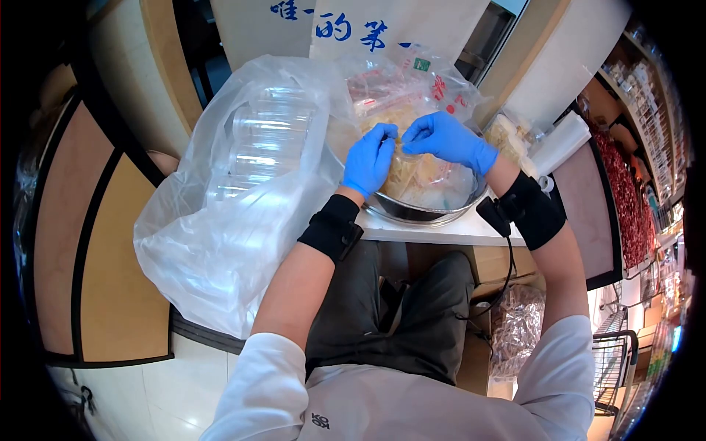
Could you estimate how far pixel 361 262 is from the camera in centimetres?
50.8

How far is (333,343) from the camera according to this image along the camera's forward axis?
1.402 ft

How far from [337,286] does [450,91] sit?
57.0cm

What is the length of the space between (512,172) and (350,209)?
0.815ft

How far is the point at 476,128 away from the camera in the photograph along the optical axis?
22.15 inches

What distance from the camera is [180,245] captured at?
0.202m

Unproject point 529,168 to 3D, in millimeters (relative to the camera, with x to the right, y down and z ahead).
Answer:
(428, -125, 429)

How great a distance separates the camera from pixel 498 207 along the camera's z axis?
300mm

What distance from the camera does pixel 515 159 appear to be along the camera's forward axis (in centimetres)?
46.5

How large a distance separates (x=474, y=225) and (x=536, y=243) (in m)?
0.268

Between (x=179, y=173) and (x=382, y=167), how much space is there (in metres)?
0.381

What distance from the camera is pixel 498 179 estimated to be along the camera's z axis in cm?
26.9

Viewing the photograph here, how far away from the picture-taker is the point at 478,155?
26.9 cm

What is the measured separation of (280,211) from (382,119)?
367 mm

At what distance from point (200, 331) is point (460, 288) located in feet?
3.375

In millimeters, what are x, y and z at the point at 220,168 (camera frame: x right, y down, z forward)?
(-263, -97, 368)

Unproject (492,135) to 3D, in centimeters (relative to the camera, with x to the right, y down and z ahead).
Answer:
(38.9, -24.0, 53.1)

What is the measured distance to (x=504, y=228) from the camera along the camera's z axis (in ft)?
1.019
